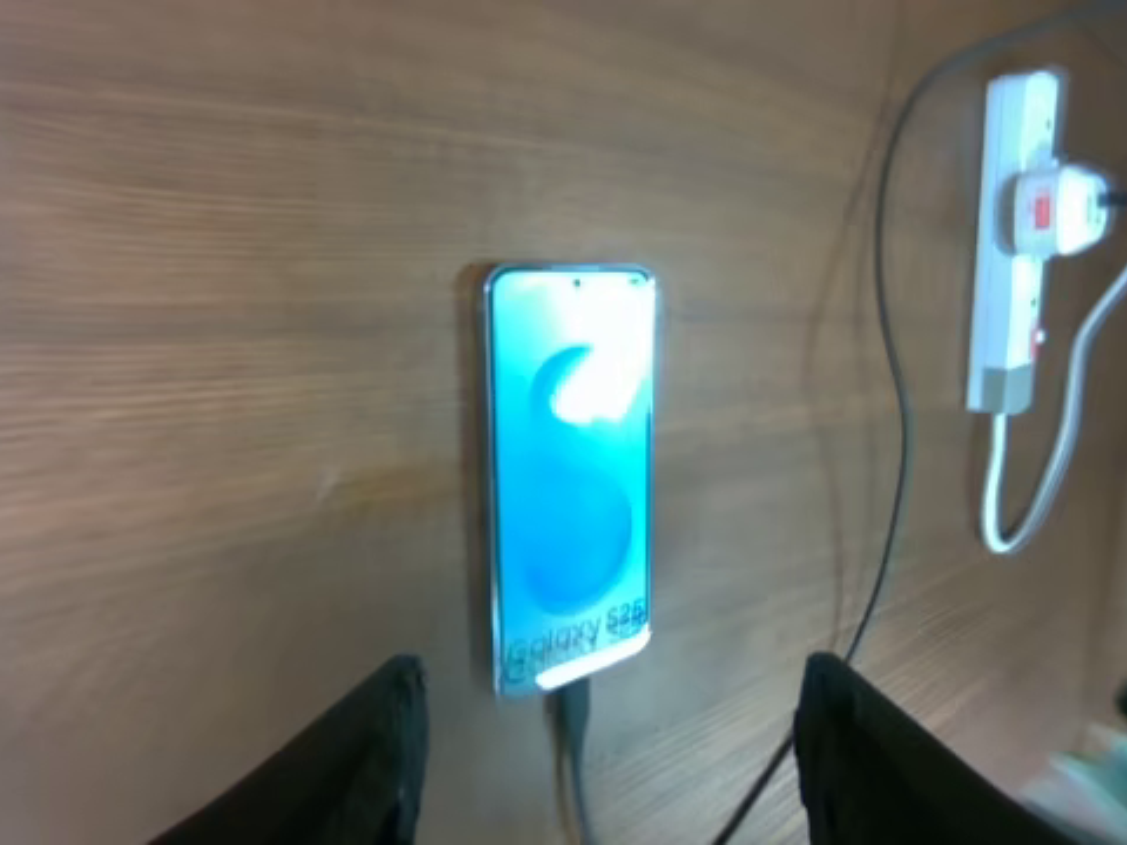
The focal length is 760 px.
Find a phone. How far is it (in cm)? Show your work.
Pixel: (574, 315)
Opposite edges: (571, 266), (571, 679)
Apparent size = 679 - 266 = 413 px
Physical size: about 14.5 cm
Depth = focal length * physical size / apparent size = 760 * 14.5 / 413 = 26.7 cm
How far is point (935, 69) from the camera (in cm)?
40.0
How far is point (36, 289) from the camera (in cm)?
16.3
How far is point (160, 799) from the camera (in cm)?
19.4
